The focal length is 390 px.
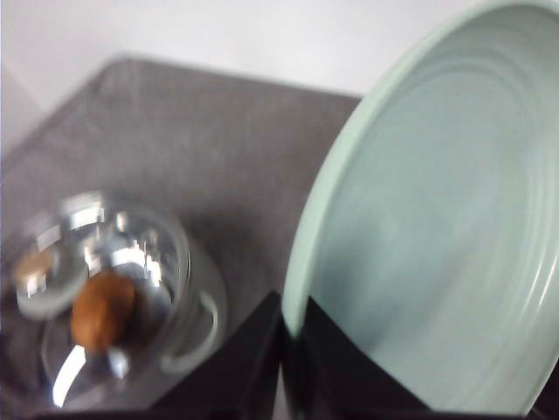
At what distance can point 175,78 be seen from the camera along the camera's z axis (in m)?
0.815

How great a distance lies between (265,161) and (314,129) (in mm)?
101

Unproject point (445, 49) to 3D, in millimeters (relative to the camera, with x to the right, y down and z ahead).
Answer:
(53, -53, 132)

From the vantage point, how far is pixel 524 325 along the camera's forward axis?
21.1 centimetres

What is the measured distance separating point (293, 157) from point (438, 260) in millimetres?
460

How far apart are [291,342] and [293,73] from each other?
0.693 metres

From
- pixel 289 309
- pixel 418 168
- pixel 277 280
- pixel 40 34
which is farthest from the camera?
pixel 40 34

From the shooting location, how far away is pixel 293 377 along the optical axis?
0.104 metres

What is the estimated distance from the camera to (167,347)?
35.8cm

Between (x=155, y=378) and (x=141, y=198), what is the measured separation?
1.110 feet

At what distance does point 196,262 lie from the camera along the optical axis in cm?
40.6

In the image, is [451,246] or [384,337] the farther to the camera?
[451,246]

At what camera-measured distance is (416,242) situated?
17.3cm

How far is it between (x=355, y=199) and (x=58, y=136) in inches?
31.21

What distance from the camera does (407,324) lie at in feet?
0.588

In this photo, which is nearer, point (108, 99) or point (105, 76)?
point (108, 99)

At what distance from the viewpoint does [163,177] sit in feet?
2.149

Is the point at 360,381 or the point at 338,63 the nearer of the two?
the point at 360,381

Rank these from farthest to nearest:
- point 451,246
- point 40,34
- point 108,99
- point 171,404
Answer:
point 40,34 → point 108,99 → point 451,246 → point 171,404

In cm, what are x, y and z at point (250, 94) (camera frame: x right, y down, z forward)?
(-6.9, -21.3, 74.0)

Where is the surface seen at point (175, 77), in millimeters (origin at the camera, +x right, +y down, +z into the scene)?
(-231, -271, 818)

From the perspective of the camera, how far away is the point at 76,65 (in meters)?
1.040

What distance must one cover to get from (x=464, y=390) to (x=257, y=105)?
2.002 ft
